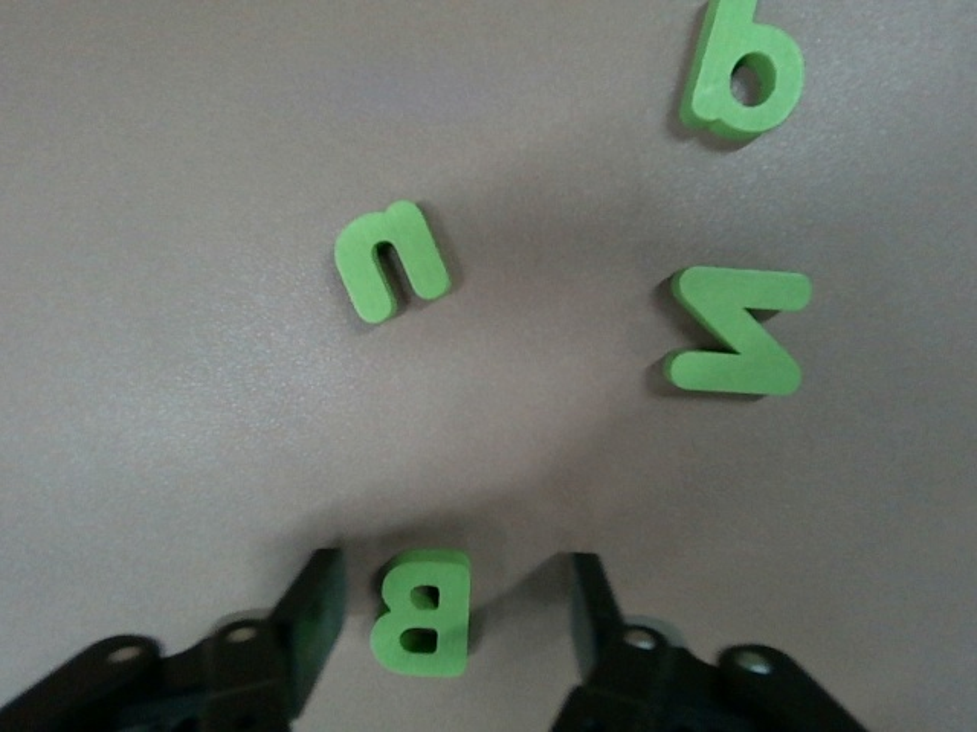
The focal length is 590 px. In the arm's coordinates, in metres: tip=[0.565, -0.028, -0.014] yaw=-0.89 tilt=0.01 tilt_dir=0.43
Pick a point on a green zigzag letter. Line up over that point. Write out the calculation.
Green zigzag letter: pixel (718, 296)
Spot straight below the gripper: (456, 596)
Error right in the picture ≈ 0.065 m
Error up in the picture ≈ 0.081 m
Picture right, in the arm's axes = (cos(yaw), sin(yaw)) = (cos(-0.89), sin(-0.89)) = (0.629, -0.777)
Picture up, in the arm's axes = (-sin(yaw), cos(yaw)) = (0.777, 0.629)
Move = error right * picture right + error up * picture up = 0.065 * (0.629, -0.777) + 0.081 * (0.777, 0.629) = (0.104, 0.000) m
New position = tip + move = (0.565, -0.028) + (0.104, 0.000) = (0.669, -0.028) m
Length of the move = sqrt(0.104^2 + 0.000^2) = 0.104 m
Lined up to begin with (within 0.02 m)? 0.104 >= 0.02, so no
